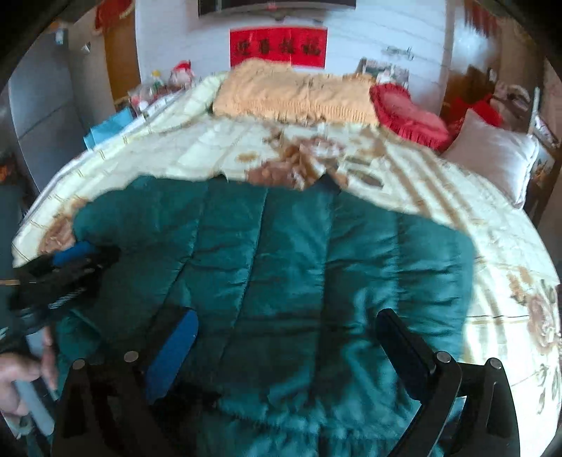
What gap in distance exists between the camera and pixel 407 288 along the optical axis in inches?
4.77

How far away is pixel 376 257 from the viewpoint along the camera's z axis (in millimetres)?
135

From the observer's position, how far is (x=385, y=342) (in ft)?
0.292

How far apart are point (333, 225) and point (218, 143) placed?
0.396 metres

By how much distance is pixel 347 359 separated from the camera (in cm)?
9.9

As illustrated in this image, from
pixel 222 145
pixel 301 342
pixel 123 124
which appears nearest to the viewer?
pixel 301 342

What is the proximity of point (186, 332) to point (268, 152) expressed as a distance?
14.70 inches

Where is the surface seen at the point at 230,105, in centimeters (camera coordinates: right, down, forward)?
(-21.3, -57.9, 73.3)

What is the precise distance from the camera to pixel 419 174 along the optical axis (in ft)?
1.176

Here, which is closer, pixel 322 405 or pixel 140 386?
pixel 140 386

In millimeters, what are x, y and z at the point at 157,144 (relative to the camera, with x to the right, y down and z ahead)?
(-341, -279, 471)

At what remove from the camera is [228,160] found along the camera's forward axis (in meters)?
0.372

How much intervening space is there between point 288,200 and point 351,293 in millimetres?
81

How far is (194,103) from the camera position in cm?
72.5

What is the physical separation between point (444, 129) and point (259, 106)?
77.3 cm

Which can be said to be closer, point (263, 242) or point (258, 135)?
point (263, 242)

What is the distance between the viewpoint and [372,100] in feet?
2.308
